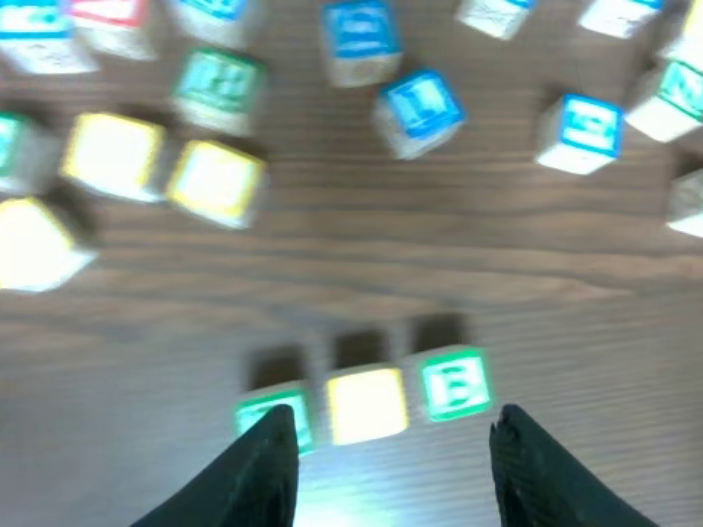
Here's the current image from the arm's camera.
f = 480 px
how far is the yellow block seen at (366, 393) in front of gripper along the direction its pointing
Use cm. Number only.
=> 10.0
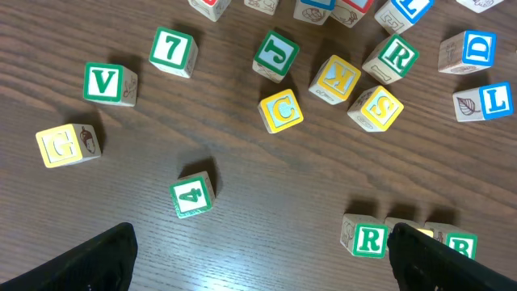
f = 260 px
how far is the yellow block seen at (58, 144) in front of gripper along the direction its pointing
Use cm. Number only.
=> 11.8
